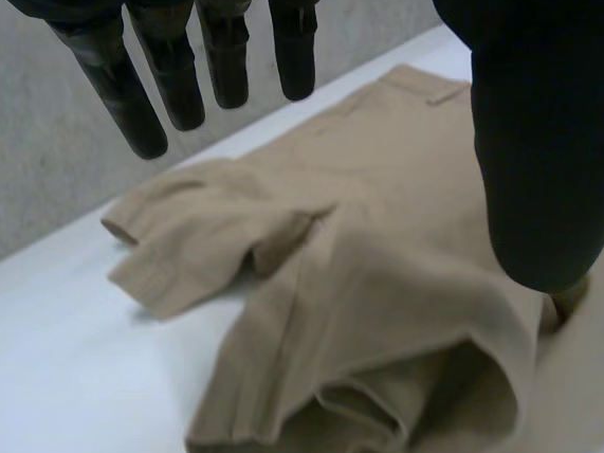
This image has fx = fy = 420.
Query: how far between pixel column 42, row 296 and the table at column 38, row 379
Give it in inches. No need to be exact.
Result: 6 inches
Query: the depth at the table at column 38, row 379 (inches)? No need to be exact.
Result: 16 inches
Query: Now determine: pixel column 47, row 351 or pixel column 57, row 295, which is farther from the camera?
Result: pixel column 57, row 295
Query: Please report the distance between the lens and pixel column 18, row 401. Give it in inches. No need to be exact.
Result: 16 inches
